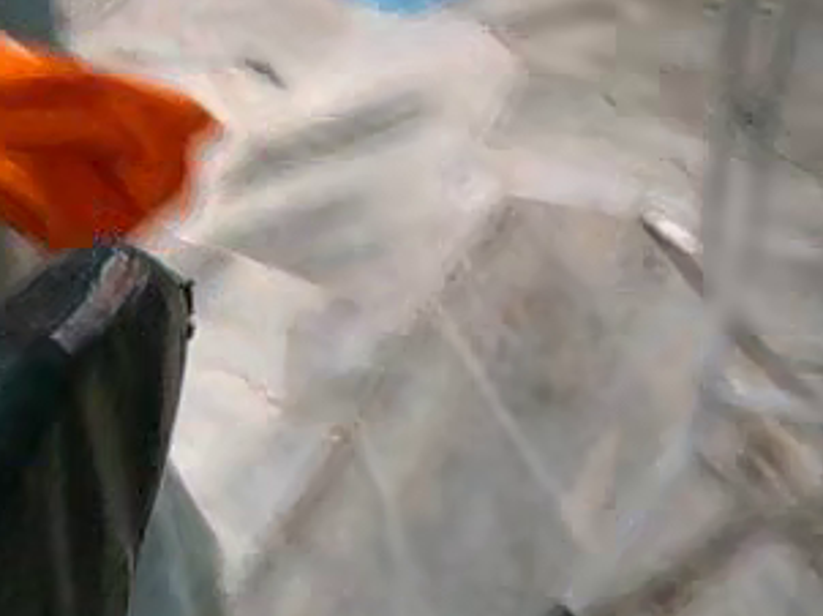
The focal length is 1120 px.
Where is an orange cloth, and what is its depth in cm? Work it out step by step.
Pixel: (44, 143)
Edges: (2, 218), (55, 51)
Apparent span = √((55 − 2)² + (218 − 51)²) = 175 px
True span ≈ 7.3 cm
Depth = focal length × true span ÷ apparent span = 1120 × 7.3 ÷ 175 = 46.7 cm
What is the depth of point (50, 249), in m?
0.45
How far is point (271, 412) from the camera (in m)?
1.14
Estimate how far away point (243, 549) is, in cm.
100.4
